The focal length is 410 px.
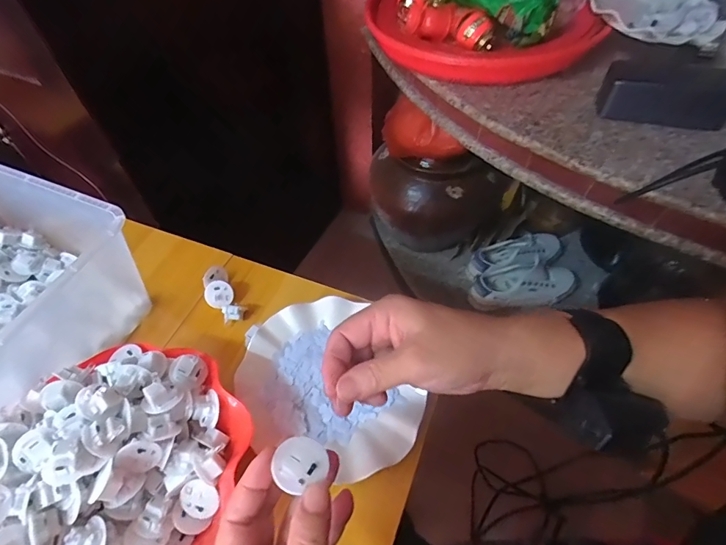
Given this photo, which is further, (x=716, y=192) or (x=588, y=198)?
(x=588, y=198)

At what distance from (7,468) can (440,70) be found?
2.065 ft

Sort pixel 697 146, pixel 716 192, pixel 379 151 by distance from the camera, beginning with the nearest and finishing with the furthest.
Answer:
pixel 716 192 < pixel 697 146 < pixel 379 151

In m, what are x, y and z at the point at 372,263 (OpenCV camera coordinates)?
(0.026, -0.028, 1.251)

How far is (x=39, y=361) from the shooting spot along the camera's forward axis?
0.411 meters

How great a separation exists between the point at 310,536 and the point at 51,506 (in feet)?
0.716

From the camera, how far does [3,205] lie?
488 millimetres

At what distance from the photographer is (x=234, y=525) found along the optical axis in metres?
0.227

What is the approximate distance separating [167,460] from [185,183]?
2.980ft

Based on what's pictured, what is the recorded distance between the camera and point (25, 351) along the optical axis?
0.414m

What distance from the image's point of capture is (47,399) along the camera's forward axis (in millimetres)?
319

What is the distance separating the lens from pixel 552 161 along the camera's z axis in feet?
1.670

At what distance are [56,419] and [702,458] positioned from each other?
0.623 metres

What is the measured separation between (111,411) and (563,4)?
2.577ft

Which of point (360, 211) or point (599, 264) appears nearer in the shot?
point (599, 264)

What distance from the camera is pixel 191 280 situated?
54.7cm

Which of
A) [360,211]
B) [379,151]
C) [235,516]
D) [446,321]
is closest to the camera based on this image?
[235,516]

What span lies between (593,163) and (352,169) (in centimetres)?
72.4

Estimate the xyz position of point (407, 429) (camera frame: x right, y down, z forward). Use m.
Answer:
(0.039, 0.142, 0.376)

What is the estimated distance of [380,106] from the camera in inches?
36.87

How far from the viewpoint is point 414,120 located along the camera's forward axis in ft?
2.659

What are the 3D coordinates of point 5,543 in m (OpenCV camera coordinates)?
(-0.244, 0.185, 0.266)

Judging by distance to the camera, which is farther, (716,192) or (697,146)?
(697,146)
